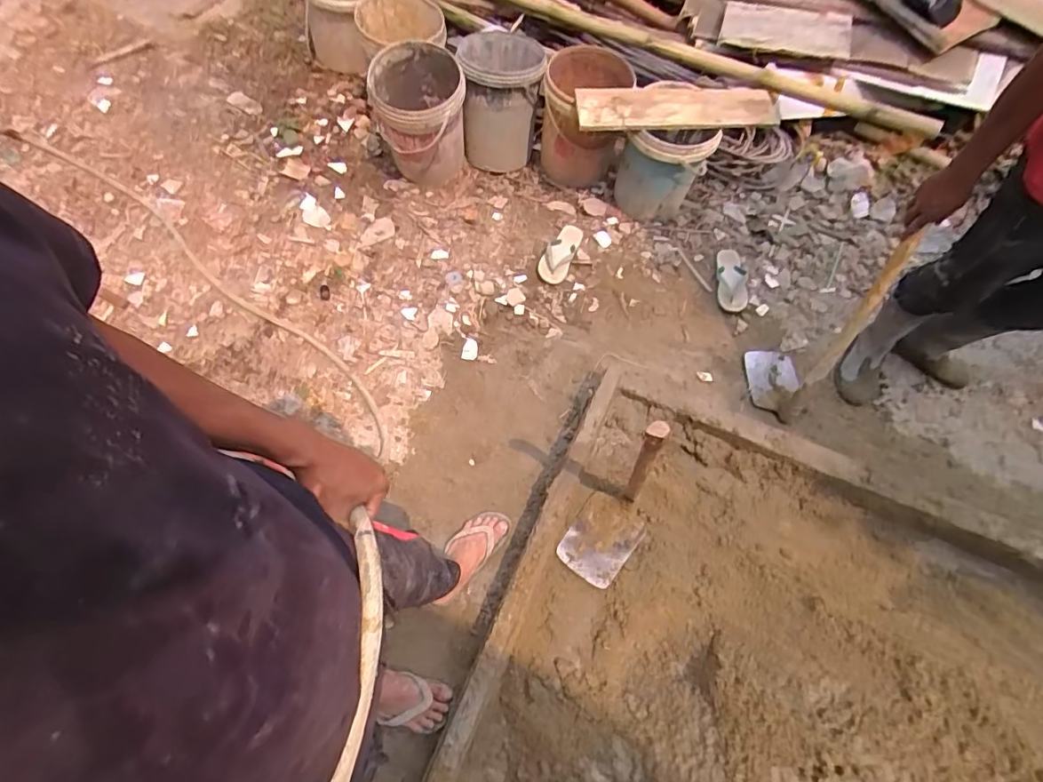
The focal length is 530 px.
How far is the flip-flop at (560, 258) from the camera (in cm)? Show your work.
Edge pixels: (571, 225), (546, 283)
Actual span ~ 23.0 cm
Span in the image = sqrt((571 - 546)**2 + (283 - 225)**2) = 63 px
Distance = focal length * actual span / span in the image = 530 * 23.0 / 63 = 193.5 cm
